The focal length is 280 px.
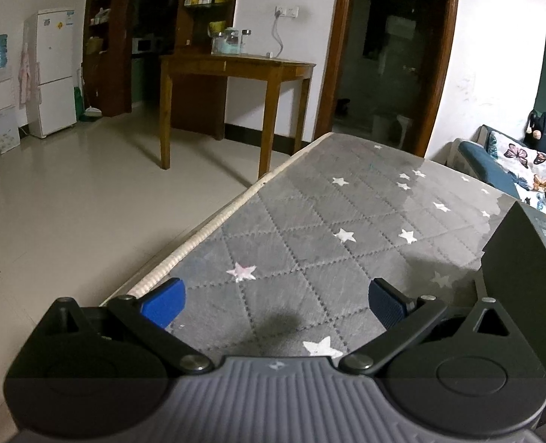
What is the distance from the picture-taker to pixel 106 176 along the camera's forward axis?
64.05 inches

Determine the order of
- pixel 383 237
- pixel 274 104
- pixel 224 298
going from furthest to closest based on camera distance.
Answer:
pixel 274 104
pixel 383 237
pixel 224 298

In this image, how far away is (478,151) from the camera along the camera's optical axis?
50.58 inches

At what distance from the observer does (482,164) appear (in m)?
1.105

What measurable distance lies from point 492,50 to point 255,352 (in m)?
2.245

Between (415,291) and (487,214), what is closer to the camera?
(415,291)

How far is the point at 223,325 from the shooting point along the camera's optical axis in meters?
0.172

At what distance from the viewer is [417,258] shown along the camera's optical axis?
0.249 meters

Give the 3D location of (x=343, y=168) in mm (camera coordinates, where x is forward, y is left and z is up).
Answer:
(416, -108, 81)

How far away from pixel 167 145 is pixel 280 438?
188.6 cm

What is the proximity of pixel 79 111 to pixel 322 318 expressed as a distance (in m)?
3.598

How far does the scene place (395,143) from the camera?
2794 mm

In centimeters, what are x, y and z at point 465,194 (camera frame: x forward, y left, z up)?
(40.8, -33.8, 4.5)

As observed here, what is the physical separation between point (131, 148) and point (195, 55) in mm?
1098

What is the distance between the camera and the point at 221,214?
0.274 m

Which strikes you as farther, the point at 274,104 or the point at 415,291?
the point at 274,104

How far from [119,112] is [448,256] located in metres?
3.593

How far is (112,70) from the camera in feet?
8.330

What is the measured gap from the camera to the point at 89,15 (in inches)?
86.81

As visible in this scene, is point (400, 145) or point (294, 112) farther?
point (400, 145)

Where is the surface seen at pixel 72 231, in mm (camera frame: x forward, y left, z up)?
(1144, 1004, -58)

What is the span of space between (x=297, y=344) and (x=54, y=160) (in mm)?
2489

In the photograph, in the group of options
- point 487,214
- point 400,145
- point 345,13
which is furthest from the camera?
point 400,145
